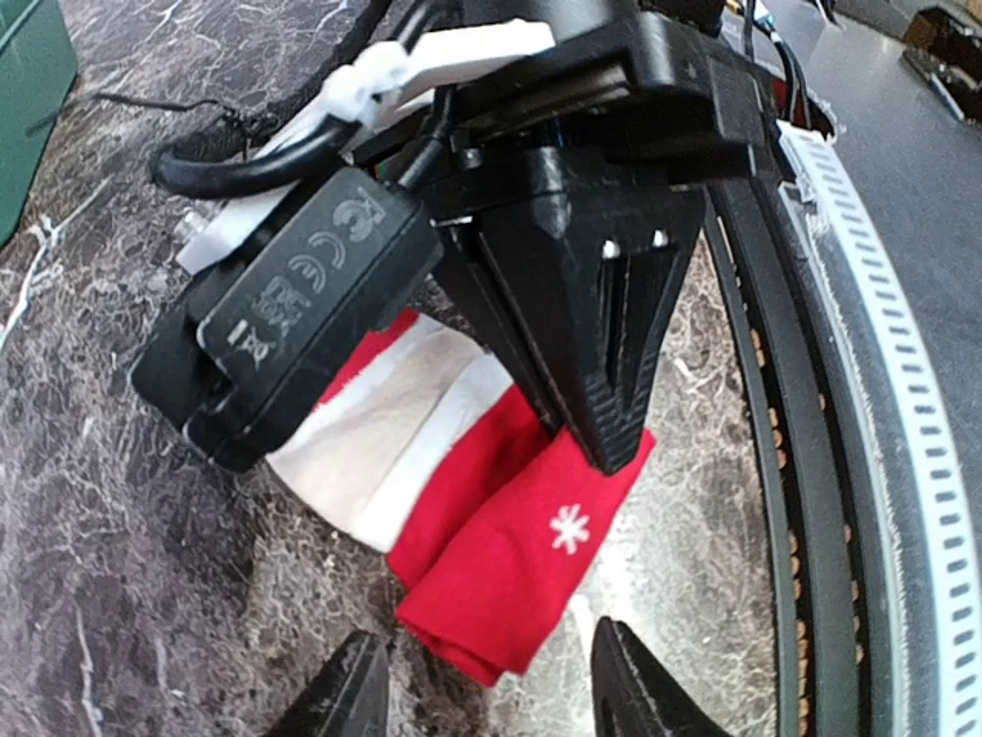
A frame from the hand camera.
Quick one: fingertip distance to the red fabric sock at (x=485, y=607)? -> 31 millimeters.
